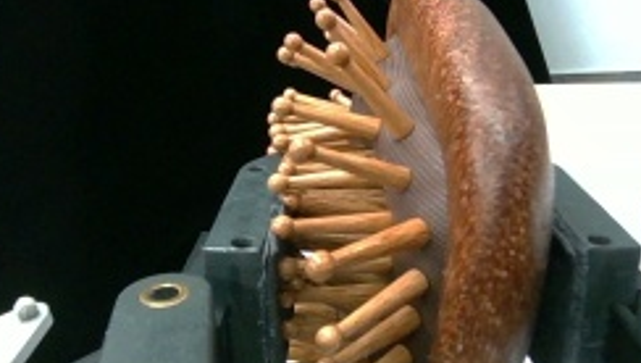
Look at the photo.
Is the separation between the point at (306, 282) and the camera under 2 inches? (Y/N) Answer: N
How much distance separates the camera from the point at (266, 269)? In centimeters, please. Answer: 8.4 centimeters
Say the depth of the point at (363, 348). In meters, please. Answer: 0.084 meters
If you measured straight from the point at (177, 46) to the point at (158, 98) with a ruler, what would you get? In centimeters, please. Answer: 12.4 centimeters
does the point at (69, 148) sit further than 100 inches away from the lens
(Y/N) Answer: N
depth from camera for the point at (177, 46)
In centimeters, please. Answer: 127.9 centimeters
